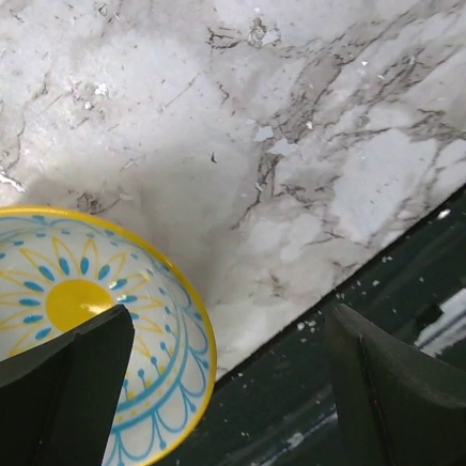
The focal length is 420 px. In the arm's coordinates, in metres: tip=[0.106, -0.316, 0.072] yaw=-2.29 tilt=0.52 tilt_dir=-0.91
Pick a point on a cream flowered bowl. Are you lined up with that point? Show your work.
Cream flowered bowl: at (4, 279)
Where the gripper would land: (218, 255)
Gap right in the picture ≈ -0.095 m
Gap up in the picture ≈ -0.002 m
Picture right, in the arm's axes = (cos(yaw), sin(yaw)) = (cos(-2.29), sin(-2.29)) = (-0.659, -0.752)
Picture up, in the arm's axes = (-sin(yaw), cos(yaw)) = (0.752, -0.659)
Move = gap right · picture right + gap up · picture up = -0.095 · (-0.659, -0.752) + (-0.002) · (0.752, -0.659) = (0.061, 0.073) m
New position = tip + move = (0.106, -0.316) + (0.061, 0.073) = (0.167, -0.243) m
Length of the move = √(0.061² + 0.073²) = 0.095 m
Lined up (within 0.02 m)? 0.095 ≥ 0.02, so no
